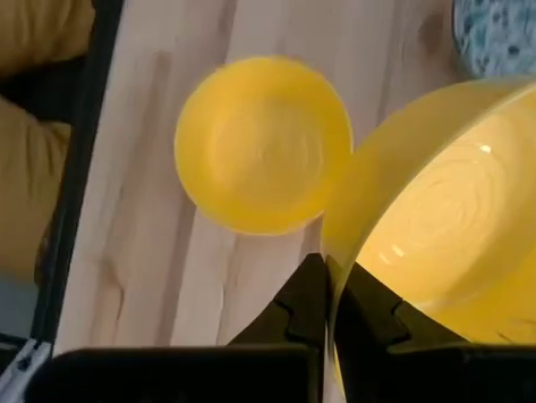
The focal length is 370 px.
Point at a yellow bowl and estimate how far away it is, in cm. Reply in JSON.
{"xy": [254, 141], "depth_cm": 28.8}
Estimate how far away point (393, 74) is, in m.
0.29
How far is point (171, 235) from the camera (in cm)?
29.4
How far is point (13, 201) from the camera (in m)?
0.45
